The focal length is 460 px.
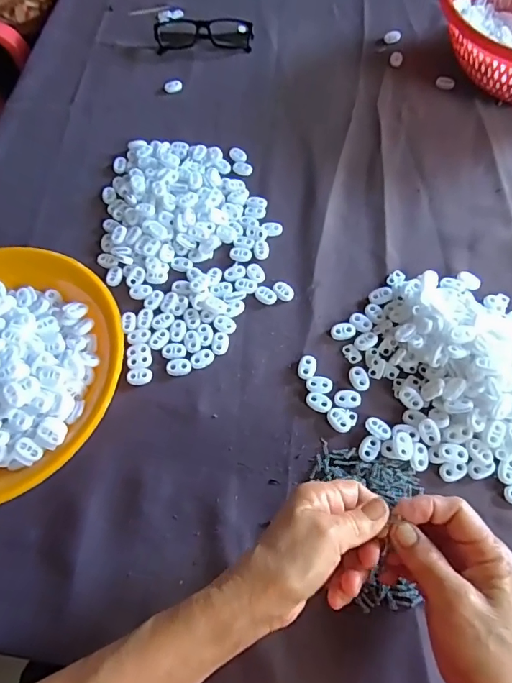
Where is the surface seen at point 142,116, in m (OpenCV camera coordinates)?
(-0.145, -0.288, 0.594)

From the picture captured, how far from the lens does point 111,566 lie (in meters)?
0.355

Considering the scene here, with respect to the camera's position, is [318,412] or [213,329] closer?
[318,412]

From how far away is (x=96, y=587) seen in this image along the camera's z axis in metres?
0.351

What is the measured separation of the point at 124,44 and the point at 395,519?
70.6 cm

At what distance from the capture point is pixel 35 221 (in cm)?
52.1

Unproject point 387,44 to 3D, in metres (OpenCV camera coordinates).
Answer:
(0.180, -0.406, 0.636)

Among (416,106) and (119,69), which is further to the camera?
(119,69)

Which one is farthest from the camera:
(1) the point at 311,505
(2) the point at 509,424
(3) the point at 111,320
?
(3) the point at 111,320

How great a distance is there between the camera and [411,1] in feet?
2.228

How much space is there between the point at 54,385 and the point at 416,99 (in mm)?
539

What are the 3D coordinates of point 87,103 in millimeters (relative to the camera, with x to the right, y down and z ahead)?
(-221, -313, 610)

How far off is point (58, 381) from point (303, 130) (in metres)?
0.404

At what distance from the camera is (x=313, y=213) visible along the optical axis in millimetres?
501

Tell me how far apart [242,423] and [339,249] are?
8.10 inches

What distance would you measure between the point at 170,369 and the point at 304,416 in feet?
0.422

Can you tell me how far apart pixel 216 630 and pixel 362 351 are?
0.257 m

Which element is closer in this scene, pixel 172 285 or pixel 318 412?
pixel 318 412

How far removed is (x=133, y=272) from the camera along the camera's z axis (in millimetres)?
475

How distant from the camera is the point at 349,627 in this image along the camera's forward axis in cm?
33.3

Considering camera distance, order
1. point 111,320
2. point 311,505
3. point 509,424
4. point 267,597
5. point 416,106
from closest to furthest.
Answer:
point 267,597 → point 311,505 → point 509,424 → point 111,320 → point 416,106

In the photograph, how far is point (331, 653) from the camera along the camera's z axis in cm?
32.8

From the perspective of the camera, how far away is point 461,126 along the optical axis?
559mm
